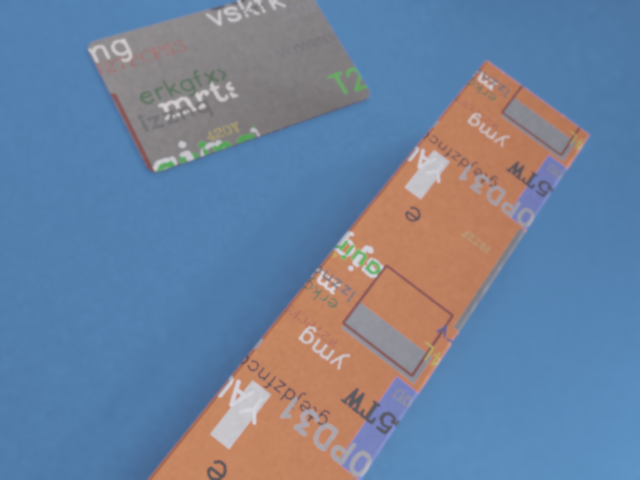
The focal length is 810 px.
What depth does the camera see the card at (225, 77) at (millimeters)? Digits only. 283
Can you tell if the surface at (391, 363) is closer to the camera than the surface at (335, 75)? Yep
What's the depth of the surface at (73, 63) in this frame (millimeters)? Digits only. 273
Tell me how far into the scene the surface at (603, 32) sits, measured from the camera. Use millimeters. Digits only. 333
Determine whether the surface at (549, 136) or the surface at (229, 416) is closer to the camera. surface at (229, 416)
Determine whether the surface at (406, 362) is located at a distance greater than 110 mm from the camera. Yep
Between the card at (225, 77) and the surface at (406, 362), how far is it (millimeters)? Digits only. 128
